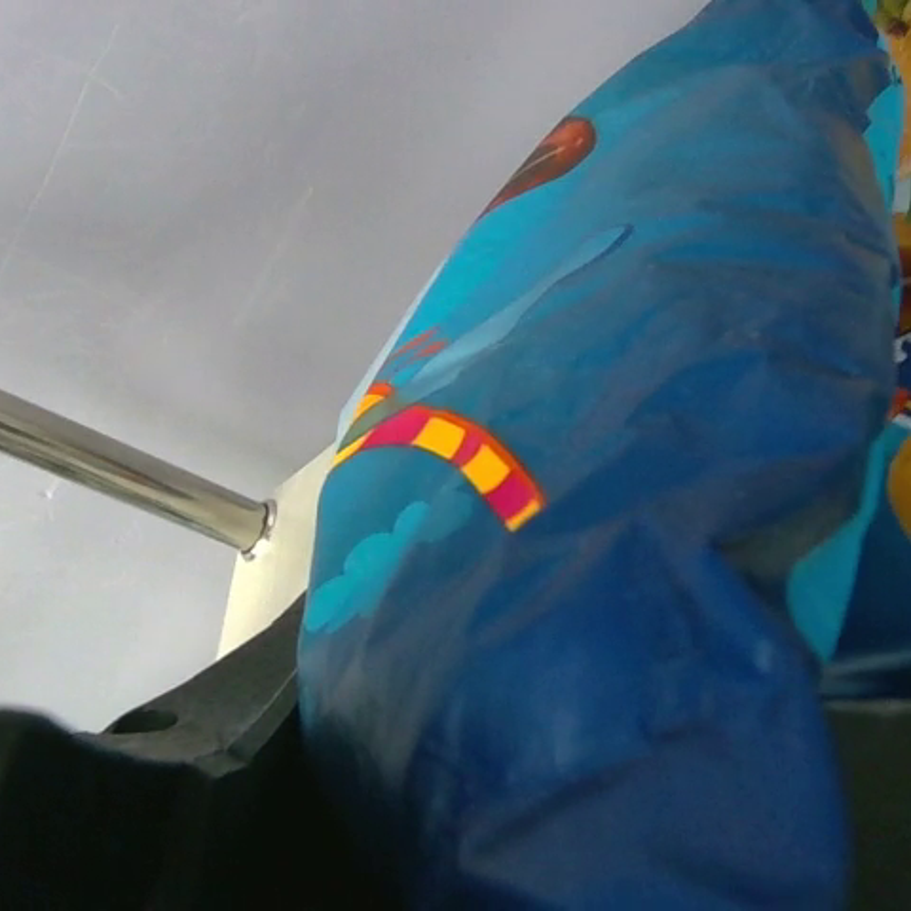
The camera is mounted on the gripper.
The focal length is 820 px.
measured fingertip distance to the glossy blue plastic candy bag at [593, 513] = 8.5 centimeters.
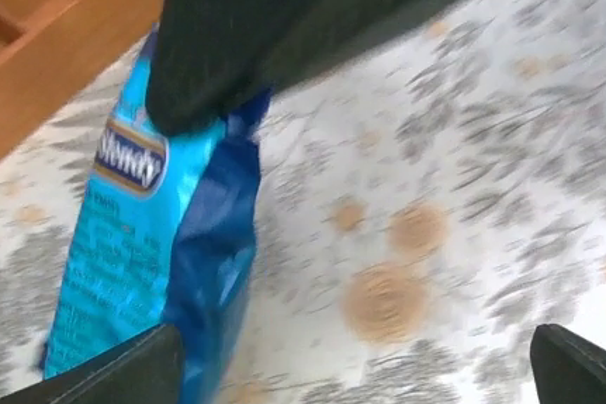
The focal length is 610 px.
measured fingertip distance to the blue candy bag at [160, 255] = 5.3 centimeters.
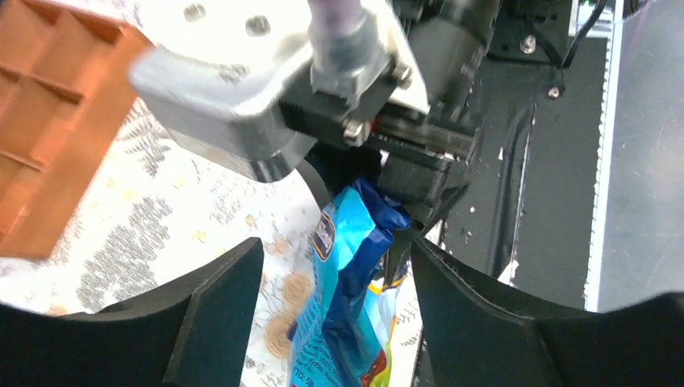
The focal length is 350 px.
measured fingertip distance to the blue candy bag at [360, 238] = 2.0 centimeters.
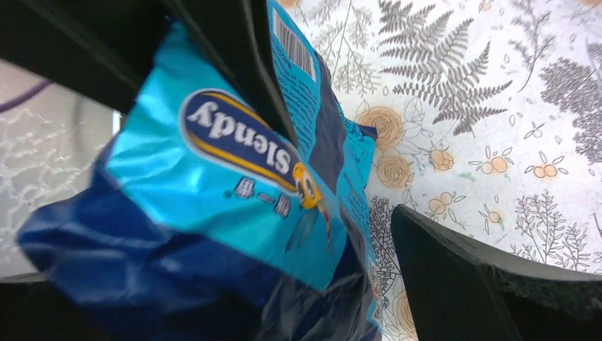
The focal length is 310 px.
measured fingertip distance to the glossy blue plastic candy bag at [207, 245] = 8.9 centimeters.
